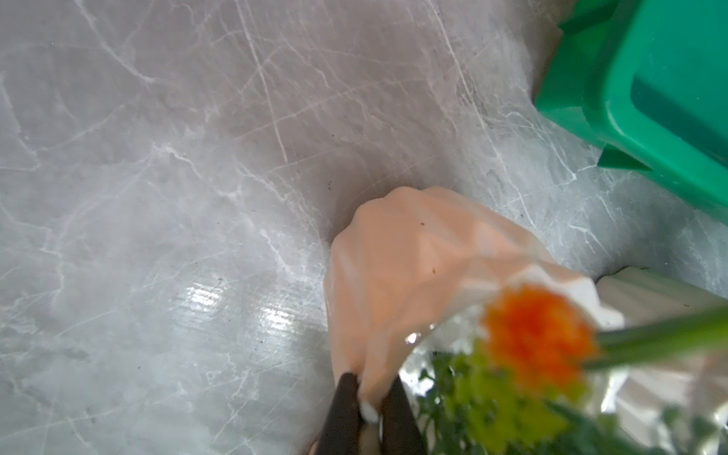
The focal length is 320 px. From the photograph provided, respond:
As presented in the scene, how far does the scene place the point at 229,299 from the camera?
0.576 feet

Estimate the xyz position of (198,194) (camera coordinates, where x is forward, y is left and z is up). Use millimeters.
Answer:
(160, 81, 16)

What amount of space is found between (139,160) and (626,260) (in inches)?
11.49

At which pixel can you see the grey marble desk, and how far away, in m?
(120, 174), 0.152 m

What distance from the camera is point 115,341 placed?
6.76 inches

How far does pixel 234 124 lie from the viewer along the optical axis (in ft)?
0.506

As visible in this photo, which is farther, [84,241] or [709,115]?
[709,115]

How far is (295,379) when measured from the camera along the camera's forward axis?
0.194m

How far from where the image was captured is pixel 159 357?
17.7 centimetres

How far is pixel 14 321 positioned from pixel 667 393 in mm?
316

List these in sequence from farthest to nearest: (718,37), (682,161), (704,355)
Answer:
1. (718,37)
2. (704,355)
3. (682,161)

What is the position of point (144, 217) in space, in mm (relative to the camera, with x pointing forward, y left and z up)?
(159, 106, 5)

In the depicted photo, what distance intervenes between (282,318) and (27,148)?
0.137 m

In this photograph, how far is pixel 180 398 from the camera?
18.5cm

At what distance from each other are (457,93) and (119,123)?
16.4 cm

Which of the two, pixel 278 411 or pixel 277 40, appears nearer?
pixel 277 40

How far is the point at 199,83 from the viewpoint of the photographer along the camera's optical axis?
0.484ft

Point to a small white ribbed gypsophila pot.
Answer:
(414, 263)

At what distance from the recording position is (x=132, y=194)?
15.5 centimetres
